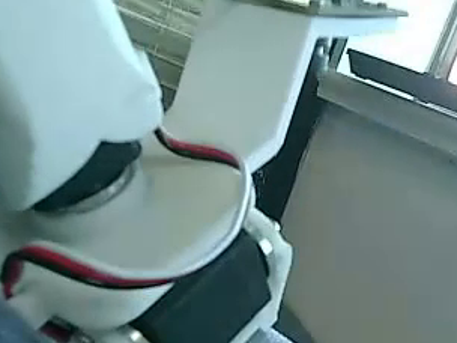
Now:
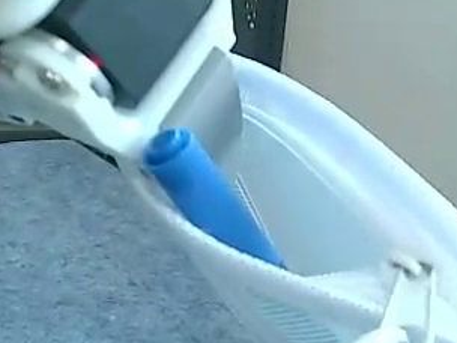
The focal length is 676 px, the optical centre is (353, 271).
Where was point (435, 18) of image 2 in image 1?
[424, 237]
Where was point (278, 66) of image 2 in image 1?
hidden
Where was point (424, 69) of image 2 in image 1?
[407, 279]
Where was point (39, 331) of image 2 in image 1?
out of view
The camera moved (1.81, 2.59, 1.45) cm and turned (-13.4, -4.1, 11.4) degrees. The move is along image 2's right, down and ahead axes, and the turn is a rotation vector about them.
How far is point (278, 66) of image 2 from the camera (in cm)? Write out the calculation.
Match in image 1: hidden, so can't triangulate
Depth by eye ≈ 79.0 cm
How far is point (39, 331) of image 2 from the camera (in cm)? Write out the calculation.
Match in image 1: out of view, so can't triangulate
Depth by eye ≈ 36.1 cm
